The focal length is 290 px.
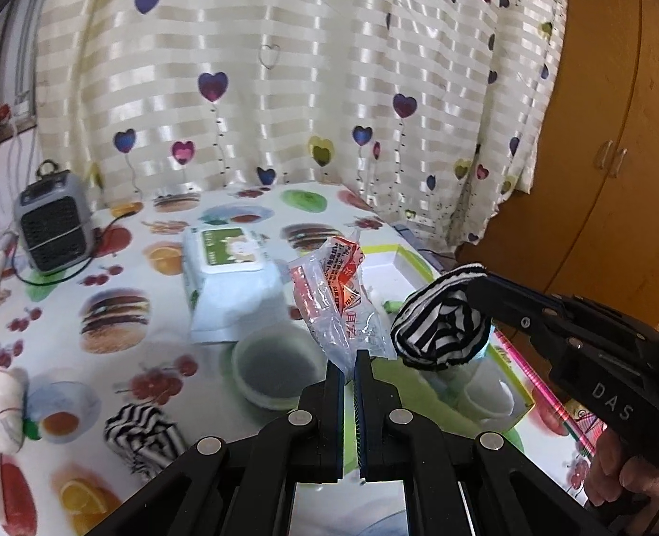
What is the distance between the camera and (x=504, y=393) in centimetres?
21.4

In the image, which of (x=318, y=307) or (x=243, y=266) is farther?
(x=243, y=266)

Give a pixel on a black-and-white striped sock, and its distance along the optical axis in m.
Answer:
[440, 329], 0.169 m

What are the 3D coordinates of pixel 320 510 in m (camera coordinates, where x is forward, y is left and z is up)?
(0.160, 0.009, -0.177)

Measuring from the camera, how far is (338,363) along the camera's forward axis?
111mm

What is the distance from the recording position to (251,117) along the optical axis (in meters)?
0.523

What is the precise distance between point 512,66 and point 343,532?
1.040 metres

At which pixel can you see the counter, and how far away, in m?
(251, 198), 0.536 m

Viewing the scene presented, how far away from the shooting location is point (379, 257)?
16.07 inches

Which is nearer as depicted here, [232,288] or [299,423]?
[299,423]

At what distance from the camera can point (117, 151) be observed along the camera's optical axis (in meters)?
0.409

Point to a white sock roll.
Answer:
[7,407]

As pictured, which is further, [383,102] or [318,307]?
[383,102]

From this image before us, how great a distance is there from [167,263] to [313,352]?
259 millimetres

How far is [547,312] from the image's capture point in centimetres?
10.5

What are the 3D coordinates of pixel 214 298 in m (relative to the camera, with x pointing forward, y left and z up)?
(0.242, 0.101, -0.026)

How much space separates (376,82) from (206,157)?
39.4 centimetres

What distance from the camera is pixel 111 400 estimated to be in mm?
189

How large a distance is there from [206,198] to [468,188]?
2.638 ft

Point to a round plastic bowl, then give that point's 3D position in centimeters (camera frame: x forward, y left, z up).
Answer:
[275,369], at (19.7, 3.9, -7.2)

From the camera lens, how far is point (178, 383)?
0.224 metres
